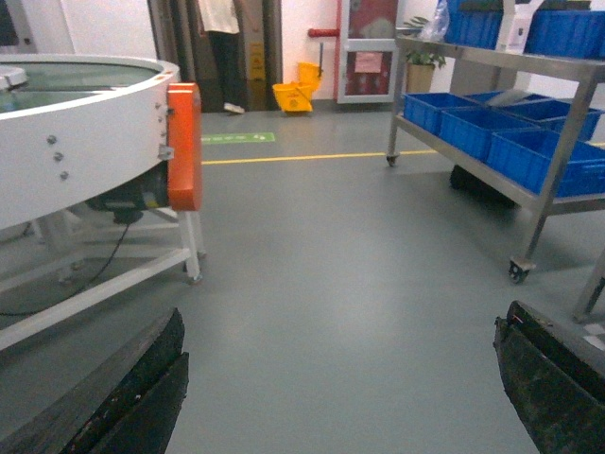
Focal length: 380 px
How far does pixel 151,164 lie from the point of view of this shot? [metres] 1.2 m.
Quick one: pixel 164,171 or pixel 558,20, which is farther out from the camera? Pixel 558,20.
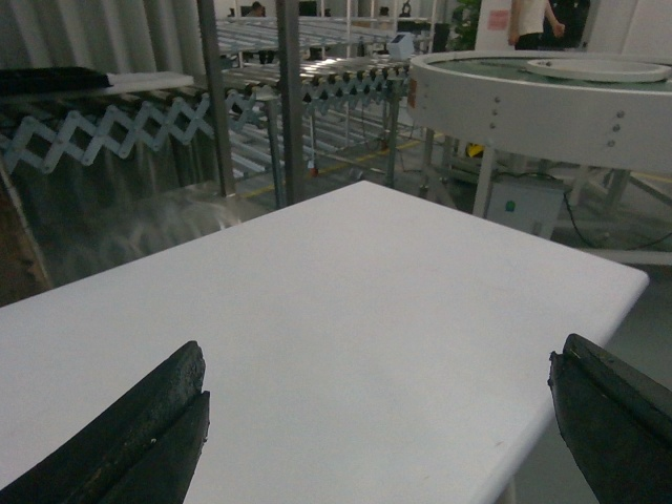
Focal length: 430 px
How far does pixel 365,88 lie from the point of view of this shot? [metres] 2.3 m.
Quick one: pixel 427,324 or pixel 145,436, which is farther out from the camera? Pixel 427,324.
